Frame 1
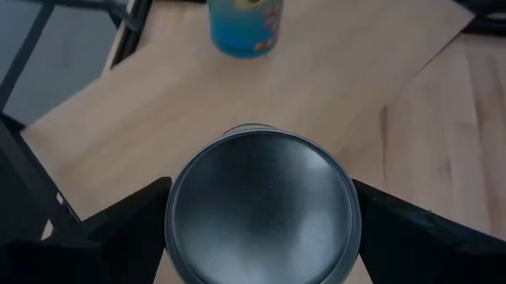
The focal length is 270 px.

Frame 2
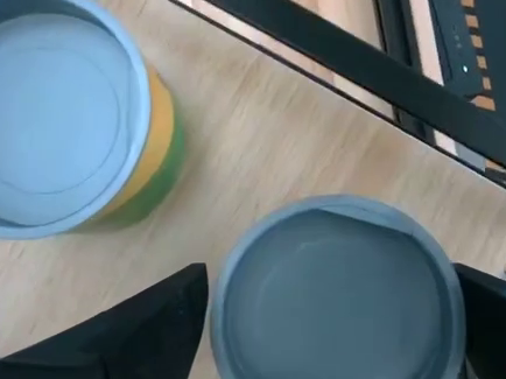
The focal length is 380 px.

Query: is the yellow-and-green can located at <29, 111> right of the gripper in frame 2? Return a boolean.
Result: False
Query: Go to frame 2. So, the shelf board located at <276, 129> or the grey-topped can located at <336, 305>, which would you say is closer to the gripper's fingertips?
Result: grey-topped can
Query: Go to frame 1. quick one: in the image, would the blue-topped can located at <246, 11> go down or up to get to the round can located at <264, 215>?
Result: down
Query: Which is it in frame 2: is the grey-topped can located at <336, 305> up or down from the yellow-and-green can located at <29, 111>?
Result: down
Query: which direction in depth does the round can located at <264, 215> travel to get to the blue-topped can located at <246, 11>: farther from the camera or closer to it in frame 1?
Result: farther
